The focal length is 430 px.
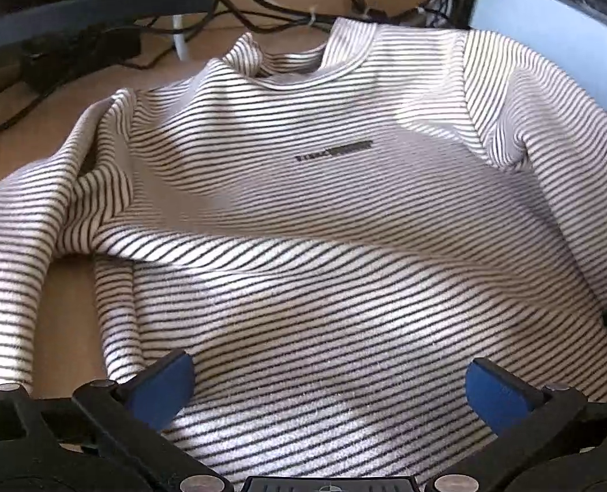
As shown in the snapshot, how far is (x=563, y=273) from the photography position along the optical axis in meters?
0.210

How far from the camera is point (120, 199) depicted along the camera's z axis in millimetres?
187

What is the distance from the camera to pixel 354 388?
0.154 metres

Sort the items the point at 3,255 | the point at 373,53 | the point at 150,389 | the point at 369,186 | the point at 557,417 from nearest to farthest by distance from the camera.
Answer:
1. the point at 557,417
2. the point at 150,389
3. the point at 3,255
4. the point at 369,186
5. the point at 373,53

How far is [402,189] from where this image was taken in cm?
24.4

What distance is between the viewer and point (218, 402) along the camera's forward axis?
0.482 ft

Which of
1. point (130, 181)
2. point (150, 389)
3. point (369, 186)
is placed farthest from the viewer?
point (369, 186)

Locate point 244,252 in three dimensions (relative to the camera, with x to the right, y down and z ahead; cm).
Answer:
(-2.4, 0.3, 17.8)

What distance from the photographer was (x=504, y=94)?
0.273 metres

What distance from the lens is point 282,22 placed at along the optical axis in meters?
0.417

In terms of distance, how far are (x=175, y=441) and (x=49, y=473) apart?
84 mm

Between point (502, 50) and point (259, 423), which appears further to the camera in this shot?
point (502, 50)

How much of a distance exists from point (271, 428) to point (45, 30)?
21.3 centimetres

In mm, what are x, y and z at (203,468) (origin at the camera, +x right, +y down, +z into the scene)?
(-17, 37, 66)

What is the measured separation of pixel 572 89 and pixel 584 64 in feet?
0.607

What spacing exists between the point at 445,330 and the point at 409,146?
146 millimetres

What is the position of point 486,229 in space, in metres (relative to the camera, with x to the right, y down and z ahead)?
(0.101, -0.010, 0.228)

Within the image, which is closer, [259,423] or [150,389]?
[150,389]

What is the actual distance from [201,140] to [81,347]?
0.131 metres

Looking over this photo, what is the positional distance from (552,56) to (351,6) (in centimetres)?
24.2

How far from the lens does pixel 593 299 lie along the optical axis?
0.197 meters

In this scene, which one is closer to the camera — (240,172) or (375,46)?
(240,172)

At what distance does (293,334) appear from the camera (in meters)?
0.165
